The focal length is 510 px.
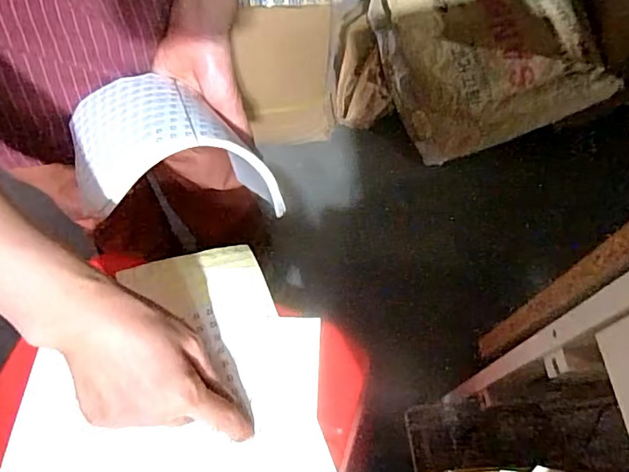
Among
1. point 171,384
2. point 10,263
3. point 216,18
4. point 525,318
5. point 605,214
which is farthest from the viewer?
point 605,214

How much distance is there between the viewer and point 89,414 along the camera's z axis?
13.09 inches

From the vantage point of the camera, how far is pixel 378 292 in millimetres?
1114

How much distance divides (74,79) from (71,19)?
5.7cm

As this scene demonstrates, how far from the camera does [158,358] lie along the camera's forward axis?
1.070 ft

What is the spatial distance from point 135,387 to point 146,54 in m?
0.316

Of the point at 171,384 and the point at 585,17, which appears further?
the point at 585,17

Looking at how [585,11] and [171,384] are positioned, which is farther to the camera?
[585,11]

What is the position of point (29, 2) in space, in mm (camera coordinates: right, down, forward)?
(-234, -192, 419)

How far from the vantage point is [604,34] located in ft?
3.461

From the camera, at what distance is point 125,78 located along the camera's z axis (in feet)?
1.572

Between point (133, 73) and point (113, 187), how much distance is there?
0.131 meters

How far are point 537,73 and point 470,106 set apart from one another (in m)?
0.146

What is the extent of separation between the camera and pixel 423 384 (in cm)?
103.8

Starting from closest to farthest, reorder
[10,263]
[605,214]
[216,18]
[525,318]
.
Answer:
[10,263] → [525,318] → [216,18] → [605,214]

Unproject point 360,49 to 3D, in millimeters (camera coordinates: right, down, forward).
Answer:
(97, -388, 1063)

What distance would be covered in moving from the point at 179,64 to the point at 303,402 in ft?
1.064

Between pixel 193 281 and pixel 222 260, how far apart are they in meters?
0.034

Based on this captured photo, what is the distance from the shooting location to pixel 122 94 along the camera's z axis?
0.464 meters

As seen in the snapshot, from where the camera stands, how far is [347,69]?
1058 millimetres

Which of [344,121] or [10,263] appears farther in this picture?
[344,121]

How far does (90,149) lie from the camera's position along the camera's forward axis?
1.518ft

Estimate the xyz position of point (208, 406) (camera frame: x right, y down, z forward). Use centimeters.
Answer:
(-7.2, 11.6, 34.5)
